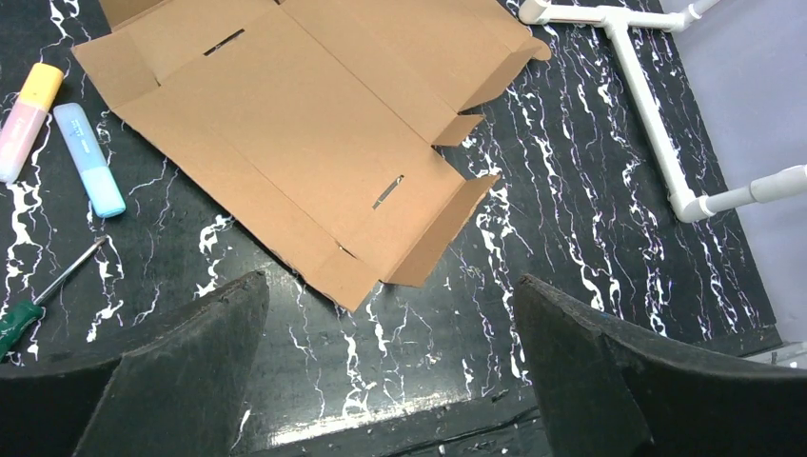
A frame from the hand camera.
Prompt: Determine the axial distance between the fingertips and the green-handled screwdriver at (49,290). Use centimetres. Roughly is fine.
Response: About 10 centimetres.

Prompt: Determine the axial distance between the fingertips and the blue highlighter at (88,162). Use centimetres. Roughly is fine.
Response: About 21 centimetres.

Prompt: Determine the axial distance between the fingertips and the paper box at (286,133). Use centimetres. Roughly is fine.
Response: About 30 centimetres.

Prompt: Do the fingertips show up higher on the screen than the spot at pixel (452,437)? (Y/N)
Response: Y.

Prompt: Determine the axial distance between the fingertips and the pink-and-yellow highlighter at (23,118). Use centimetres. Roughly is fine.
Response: About 23 centimetres.

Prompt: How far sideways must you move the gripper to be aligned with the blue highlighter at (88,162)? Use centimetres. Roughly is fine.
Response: For the blue highlighter at (88,162): 28 centimetres left.

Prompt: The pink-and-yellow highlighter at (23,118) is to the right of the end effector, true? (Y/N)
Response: N

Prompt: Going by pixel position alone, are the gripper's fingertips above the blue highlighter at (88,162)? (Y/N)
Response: N.

